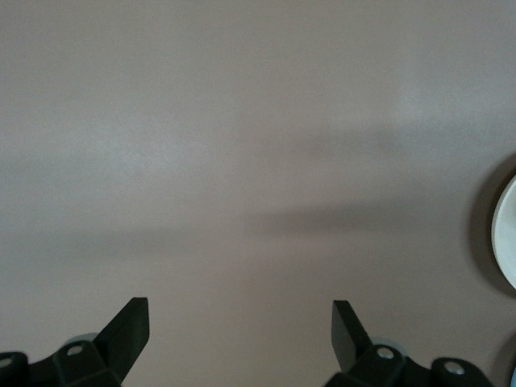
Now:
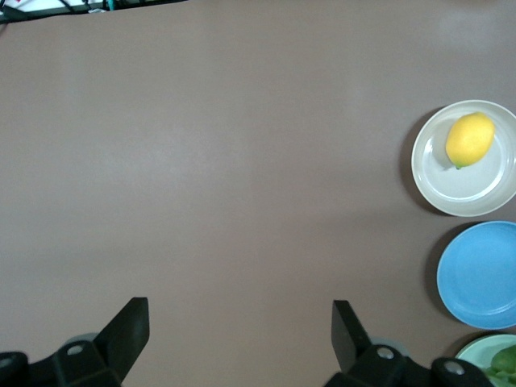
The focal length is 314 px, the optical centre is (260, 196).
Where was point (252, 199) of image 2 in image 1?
[245, 268]
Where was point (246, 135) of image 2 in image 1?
[239, 171]
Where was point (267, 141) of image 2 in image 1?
[272, 182]
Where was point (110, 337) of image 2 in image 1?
on the gripper
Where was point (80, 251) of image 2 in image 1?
out of view
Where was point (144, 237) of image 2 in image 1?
[78, 317]
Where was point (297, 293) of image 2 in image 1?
out of view
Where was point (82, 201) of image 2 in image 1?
out of view
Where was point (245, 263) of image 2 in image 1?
[231, 358]
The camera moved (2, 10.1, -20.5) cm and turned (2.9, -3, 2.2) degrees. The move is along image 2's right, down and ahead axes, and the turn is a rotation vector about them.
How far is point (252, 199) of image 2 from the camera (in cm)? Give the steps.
Same point in image 1: (245, 268)
Lens distortion: small
With the camera's turn undone = (245, 268) rotated by (-2.9, 3, -2.2) degrees = (264, 285)
Shift in y = 285 - 199 = 86 px
Pixels from centre = 285 - 196 = 89 px
Depth = (focal length * move down - pixels from centre * move ahead) / shift = (314 * 10.1 - 89 * (-20.5)) / 86 = (3171.4 - (-1824.5)) / 86 = 4995.9 / 86 = 58.1 cm
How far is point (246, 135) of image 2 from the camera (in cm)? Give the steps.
Same point in image 1: (239, 171)
Lens distortion: small
With the camera's turn undone = (239, 171) rotated by (-2.9, 3, -2.2) degrees = (255, 187)
Shift in y = 187 - 135 = 52 px
Pixels from centre = 187 - 196 = -9 px
Depth = (focal length * move down - pixels from centre * move ahead) / shift = (314 * 10.1 - (-9) * (-20.5)) / 52 = (3171.4 - 184.5) / 52 = 2986.9 / 52 = 57.4 cm
